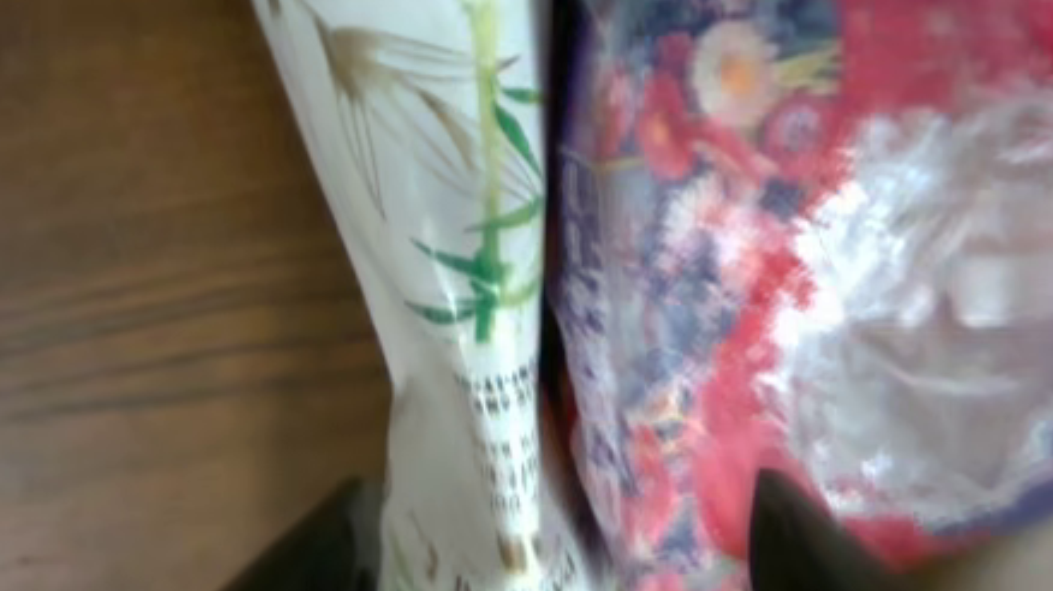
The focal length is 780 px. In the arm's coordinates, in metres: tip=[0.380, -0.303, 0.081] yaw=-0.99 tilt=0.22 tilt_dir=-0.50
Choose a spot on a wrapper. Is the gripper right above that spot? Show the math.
Wrapper: pixel (895, 116)
Going straight down, the gripper lands at: (529, 392)
Error right in the image ~ 0.056 m
Error up in the image ~ 0.042 m
Image right, in the arm's axes = (cos(yaw), sin(yaw)) = (cos(-0.99), sin(-0.99)) = (0.549, -0.836)
Image up, in the arm's axes = (-sin(yaw), cos(yaw)) = (0.836, 0.549)
Move = error right * image right + error up * image up = 0.056 * (0.549, -0.836) + 0.042 * (0.836, 0.549) = (0.066, -0.024) m
Target = tip + move = (0.380, -0.303) + (0.066, -0.024) = (0.446, -0.327) m
Distance to move = sqrt(0.066**2 + (-0.024)**2) = 0.070 m
Lined up (within 0.02 m)? 0.070 >= 0.02, so no
